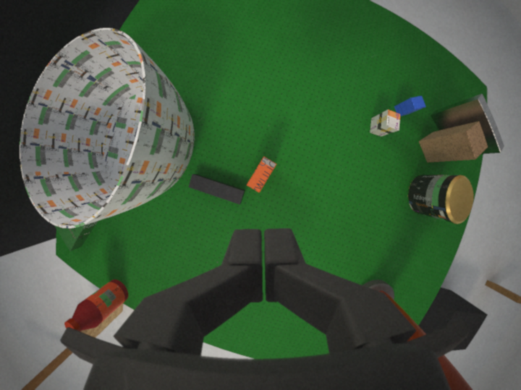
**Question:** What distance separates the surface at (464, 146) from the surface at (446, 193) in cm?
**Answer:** About 8.2 cm

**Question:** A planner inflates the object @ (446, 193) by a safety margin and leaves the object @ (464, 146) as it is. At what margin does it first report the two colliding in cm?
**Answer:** About 2.6 cm

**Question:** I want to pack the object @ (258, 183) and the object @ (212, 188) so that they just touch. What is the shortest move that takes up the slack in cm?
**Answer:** About 1.4 cm

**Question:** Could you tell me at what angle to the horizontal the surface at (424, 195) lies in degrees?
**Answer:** About 90 deg

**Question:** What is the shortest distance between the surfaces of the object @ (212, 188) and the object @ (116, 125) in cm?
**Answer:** About 1.7 cm

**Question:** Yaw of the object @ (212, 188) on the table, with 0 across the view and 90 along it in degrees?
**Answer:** About 18 deg

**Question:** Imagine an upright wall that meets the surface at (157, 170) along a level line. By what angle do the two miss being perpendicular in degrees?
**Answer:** About 87 deg

